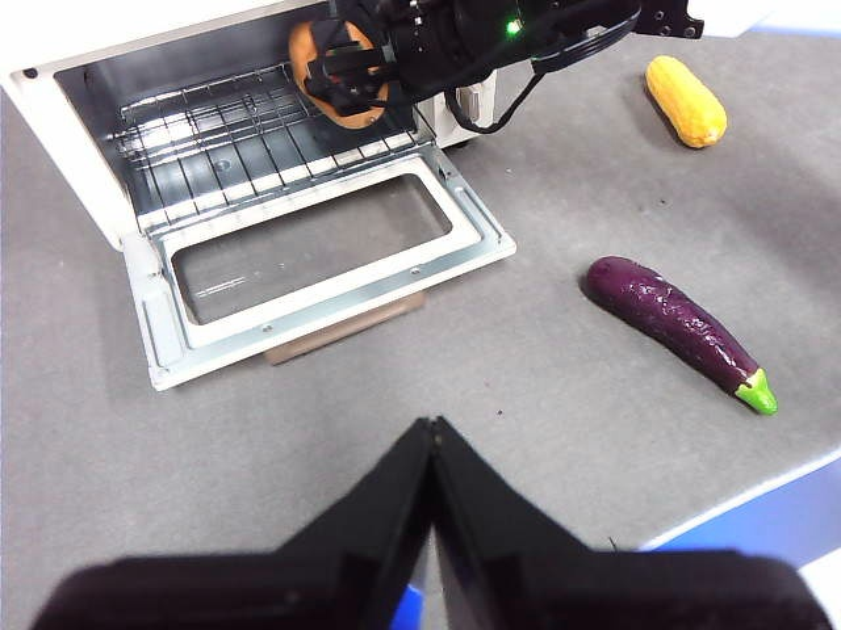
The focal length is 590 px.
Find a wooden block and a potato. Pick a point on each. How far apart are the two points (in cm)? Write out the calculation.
Wooden block: pixel (344, 332), depth ~ 48.9 cm
Potato: pixel (304, 51), depth ~ 45.5 cm
Difference across the image ~ 21.6 cm
Depth difference = 48.9 - 45.5 = 3.4 cm
Straight-line distance = sqrt(difference across the image**2 + depth difference**2) = sqrt(21.6**2 + 3.4**2) = 21.9 cm
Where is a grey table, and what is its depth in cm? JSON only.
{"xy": [552, 395], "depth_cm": 45.6}
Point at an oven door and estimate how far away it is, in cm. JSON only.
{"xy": [317, 256], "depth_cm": 53.9}
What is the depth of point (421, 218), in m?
0.563
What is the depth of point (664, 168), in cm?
59.2
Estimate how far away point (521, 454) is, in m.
0.430
